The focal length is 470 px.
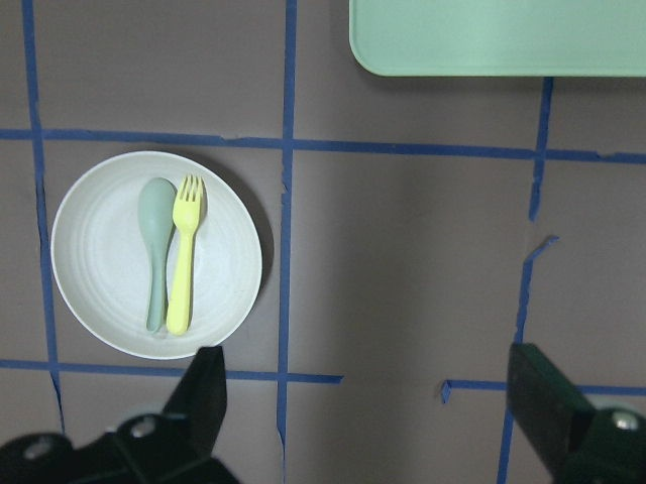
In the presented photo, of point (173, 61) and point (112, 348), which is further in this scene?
point (112, 348)

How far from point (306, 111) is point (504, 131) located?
0.185m

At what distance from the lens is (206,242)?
18.22 inches

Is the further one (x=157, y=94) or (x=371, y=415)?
(x=371, y=415)

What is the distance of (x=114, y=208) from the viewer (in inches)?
17.94

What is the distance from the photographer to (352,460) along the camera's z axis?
0.505 m

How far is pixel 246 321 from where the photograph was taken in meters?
0.482

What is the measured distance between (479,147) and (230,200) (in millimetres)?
240

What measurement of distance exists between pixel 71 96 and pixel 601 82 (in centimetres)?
49.0

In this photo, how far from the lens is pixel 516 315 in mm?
474

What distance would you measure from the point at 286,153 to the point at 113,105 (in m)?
0.167

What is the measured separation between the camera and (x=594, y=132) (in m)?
0.439

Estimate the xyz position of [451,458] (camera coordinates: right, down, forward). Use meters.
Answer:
(0.129, 0.233, 0.504)

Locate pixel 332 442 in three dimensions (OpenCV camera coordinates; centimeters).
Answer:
(0.1, 21.5, 50.2)

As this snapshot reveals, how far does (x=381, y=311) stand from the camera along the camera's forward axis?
1.556ft

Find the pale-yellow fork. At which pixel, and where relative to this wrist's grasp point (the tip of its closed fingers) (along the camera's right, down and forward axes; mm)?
(184, 257), offset (-153, -22, 294)

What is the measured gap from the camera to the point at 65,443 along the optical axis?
0.095 metres
